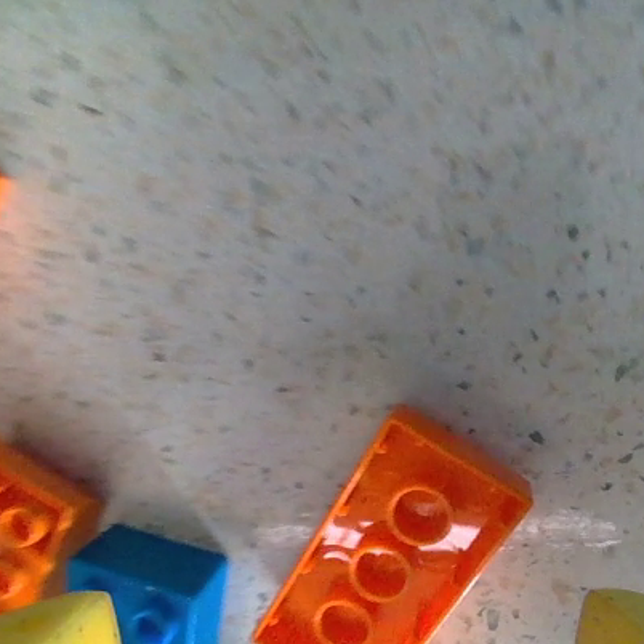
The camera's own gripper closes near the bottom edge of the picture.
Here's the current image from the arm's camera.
Q: Is the orange brick at x=393, y=561 inside 2 in of the manipulator's finger tips?
A: yep
